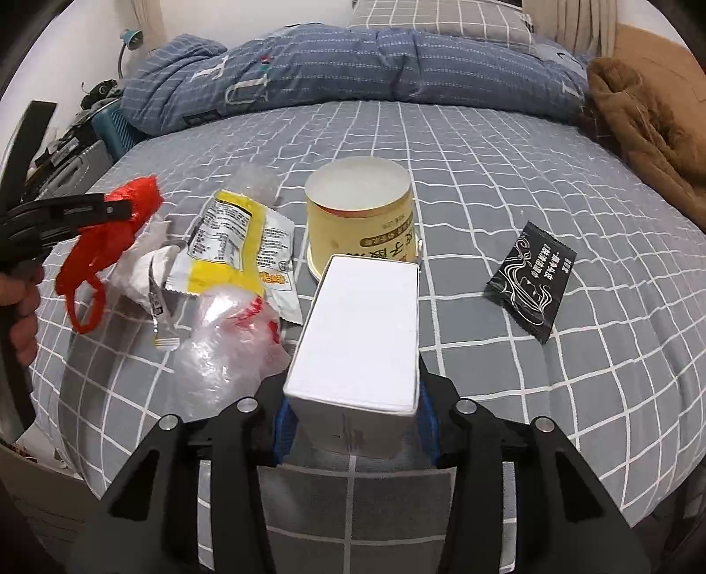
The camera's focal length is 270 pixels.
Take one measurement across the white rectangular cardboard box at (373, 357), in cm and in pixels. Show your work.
True size ≈ 4.1 cm
Endpoints: (297, 348), (417, 363)
Apparent size = √((417 - 297)² + (363 - 348)²) = 121 px
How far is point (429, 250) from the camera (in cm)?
20.9
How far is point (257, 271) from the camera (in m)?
0.169
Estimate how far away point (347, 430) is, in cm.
8.8
